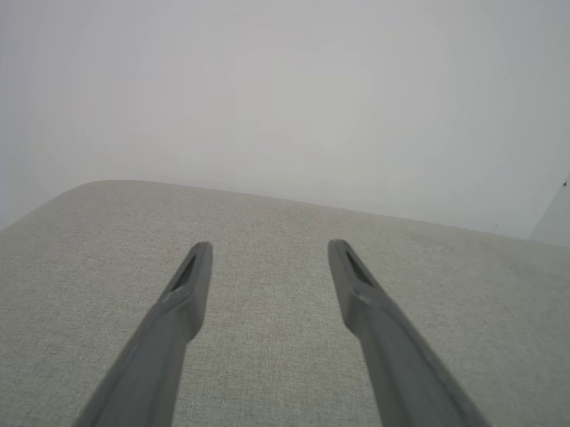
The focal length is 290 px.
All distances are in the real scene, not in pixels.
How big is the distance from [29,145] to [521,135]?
3.633 ft

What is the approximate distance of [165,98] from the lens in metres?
0.585

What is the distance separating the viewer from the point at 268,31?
1.733ft

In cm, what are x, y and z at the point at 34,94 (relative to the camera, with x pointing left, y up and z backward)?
(53.1, 25.2, -57.2)

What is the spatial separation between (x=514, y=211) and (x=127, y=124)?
0.936 metres

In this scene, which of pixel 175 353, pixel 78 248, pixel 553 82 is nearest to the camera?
pixel 175 353

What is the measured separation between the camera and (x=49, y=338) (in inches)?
8.50

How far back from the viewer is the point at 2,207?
2.296ft

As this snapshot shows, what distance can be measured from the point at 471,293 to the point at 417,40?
0.471 meters

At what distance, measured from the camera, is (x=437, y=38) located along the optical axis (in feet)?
1.786

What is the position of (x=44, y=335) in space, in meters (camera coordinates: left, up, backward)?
(0.188, -0.097, -0.218)

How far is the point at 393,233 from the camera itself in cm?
44.3

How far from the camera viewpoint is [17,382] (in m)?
0.186

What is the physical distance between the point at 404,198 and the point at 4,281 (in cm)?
72.2

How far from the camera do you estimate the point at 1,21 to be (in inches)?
19.74

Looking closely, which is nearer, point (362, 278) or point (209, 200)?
point (362, 278)

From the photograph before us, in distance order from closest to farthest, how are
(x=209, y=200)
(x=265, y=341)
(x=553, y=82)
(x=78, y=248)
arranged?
(x=265, y=341)
(x=78, y=248)
(x=209, y=200)
(x=553, y=82)

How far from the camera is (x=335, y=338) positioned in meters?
0.259

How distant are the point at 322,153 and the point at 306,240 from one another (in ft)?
1.055

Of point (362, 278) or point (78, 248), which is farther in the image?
point (78, 248)

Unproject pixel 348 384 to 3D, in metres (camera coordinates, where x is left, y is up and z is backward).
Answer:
(-0.049, -0.131, -0.228)

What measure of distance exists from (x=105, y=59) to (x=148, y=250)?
0.460 m

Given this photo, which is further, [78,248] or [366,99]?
[366,99]
